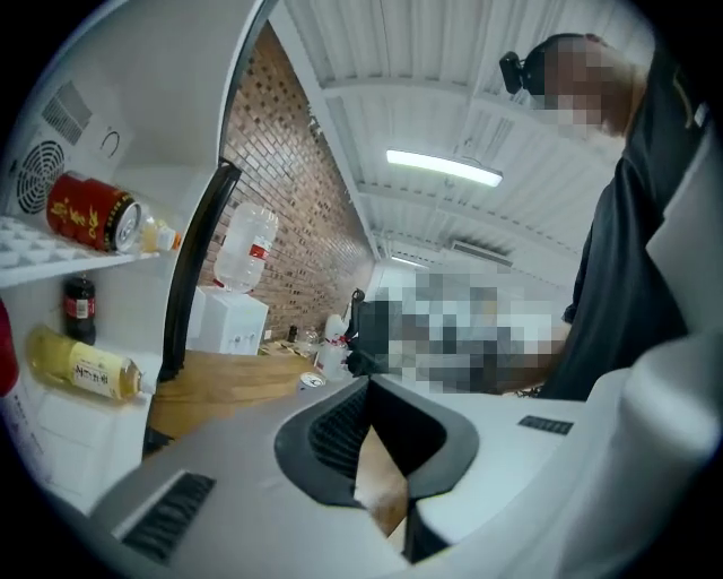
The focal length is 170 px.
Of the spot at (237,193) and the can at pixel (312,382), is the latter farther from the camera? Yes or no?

No

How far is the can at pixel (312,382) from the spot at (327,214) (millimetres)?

2124 millimetres

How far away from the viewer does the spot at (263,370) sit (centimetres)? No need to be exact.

47 centimetres

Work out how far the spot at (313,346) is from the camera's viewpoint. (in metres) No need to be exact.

1.98 metres

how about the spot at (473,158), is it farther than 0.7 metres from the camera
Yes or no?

Yes

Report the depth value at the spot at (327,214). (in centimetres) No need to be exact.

206 centimetres

